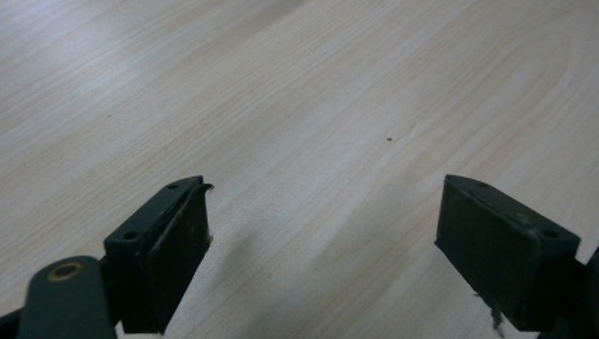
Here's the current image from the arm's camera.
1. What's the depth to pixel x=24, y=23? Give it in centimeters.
About 17.8 cm from the camera.
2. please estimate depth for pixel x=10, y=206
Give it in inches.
Pixel x=10, y=206 sits about 5.1 in away.
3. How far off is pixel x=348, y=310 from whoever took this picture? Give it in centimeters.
Estimated at 11.1 cm.
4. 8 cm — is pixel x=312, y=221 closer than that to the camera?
no
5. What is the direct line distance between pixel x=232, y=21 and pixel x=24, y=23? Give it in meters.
It's about 0.122 m.
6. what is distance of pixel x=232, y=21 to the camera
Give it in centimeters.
That's 17.3 cm.
